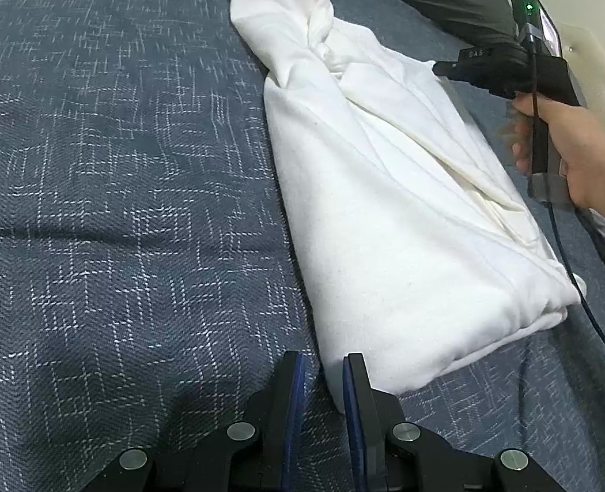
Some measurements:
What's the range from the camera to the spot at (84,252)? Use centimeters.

10.4

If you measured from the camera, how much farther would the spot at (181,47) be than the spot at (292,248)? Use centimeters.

2.5

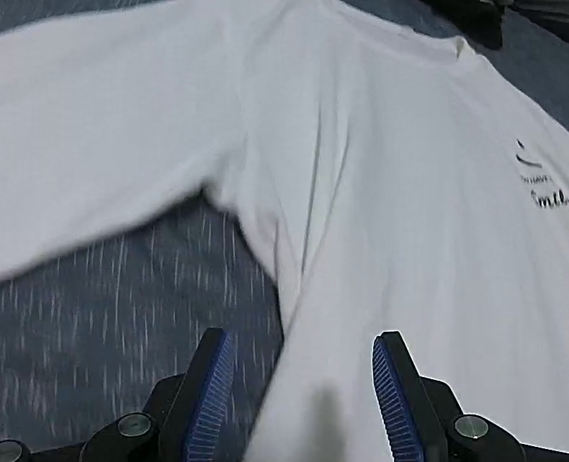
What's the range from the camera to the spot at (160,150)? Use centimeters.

21.2

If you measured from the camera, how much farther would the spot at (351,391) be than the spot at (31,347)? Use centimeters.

3.2

